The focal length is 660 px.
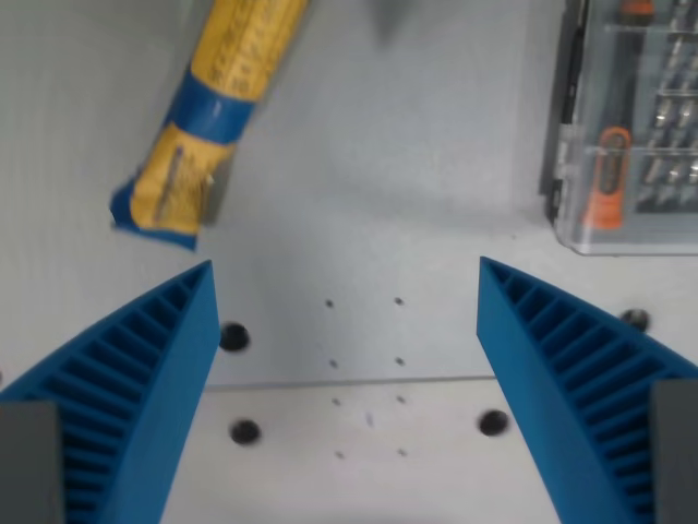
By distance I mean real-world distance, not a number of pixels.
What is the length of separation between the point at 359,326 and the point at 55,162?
6.72 inches

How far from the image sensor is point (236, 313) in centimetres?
35.1

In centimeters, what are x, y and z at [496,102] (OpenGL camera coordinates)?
(6.6, 7.7, -30.5)

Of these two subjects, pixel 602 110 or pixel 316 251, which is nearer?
pixel 602 110

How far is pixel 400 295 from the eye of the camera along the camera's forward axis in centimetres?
34.7

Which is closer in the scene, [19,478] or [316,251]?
[19,478]

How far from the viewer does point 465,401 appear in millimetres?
377

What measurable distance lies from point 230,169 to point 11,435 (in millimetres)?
238

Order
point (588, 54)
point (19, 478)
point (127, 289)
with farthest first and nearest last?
point (127, 289), point (588, 54), point (19, 478)

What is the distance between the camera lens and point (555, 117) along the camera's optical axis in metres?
0.308

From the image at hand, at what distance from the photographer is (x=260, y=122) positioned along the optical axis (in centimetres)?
30.8

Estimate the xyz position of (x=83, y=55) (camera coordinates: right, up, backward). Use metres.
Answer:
(-0.119, 0.094, -0.294)

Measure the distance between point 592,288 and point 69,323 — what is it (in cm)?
27.6

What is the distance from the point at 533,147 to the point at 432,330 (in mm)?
109

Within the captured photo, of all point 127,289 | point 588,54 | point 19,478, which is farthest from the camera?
point 127,289

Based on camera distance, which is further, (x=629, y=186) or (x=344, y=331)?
(x=344, y=331)

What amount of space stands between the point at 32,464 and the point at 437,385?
0.986 ft

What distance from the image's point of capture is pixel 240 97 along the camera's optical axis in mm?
270

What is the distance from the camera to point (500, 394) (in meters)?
0.375

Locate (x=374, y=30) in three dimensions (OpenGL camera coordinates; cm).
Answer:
(1.0, 10.5, -29.1)

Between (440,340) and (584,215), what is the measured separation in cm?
10.1

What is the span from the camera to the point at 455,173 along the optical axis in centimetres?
31.9

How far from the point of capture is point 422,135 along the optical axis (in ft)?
1.021
